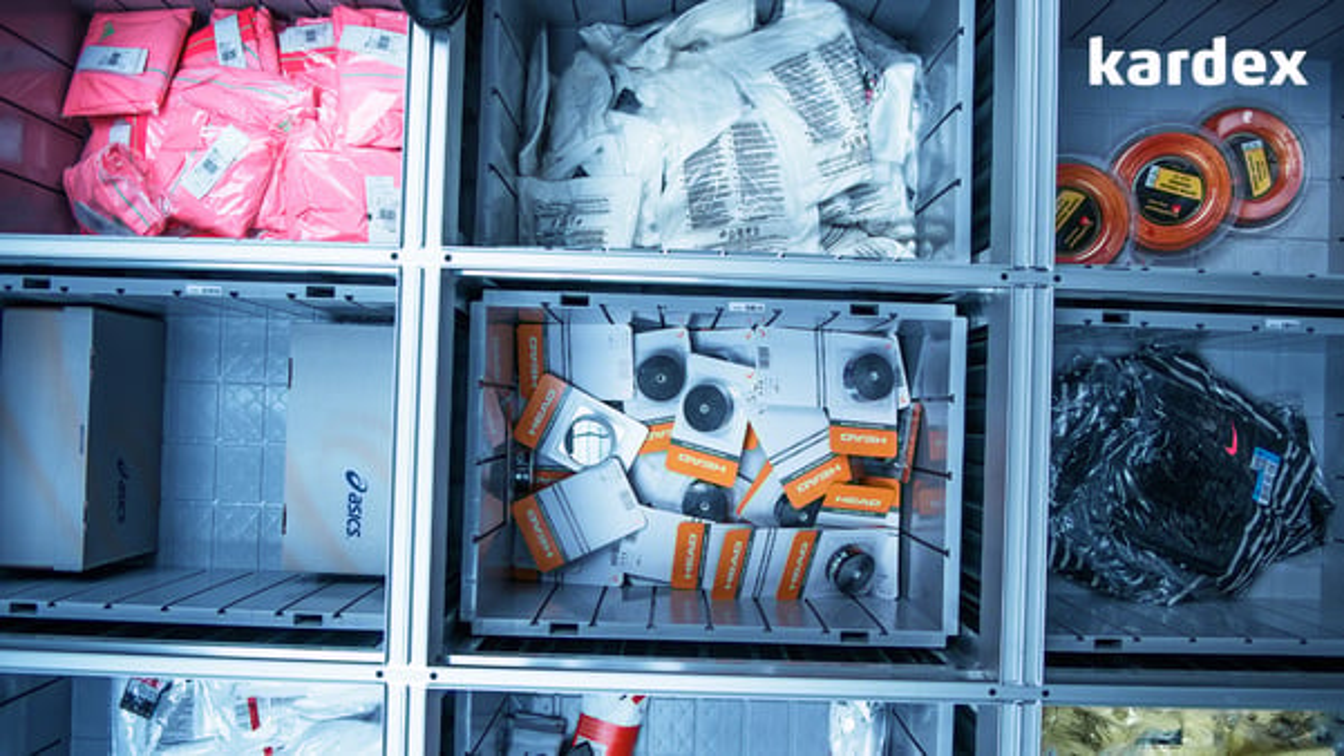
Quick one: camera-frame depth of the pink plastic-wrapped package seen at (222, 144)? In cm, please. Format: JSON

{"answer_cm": 100.5}

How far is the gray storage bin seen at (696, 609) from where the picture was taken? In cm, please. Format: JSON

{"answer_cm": 99.2}

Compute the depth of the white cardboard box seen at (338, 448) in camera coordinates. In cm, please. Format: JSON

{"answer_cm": 98.8}

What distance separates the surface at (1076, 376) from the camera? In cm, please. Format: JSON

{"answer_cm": 110.7}

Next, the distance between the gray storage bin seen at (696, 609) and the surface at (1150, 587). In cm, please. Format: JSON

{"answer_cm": 63.2}

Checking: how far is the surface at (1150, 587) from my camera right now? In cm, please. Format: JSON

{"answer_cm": 104.2}

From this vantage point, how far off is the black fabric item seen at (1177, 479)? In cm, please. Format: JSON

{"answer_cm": 105.5}

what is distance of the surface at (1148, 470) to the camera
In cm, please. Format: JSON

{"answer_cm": 105.7}

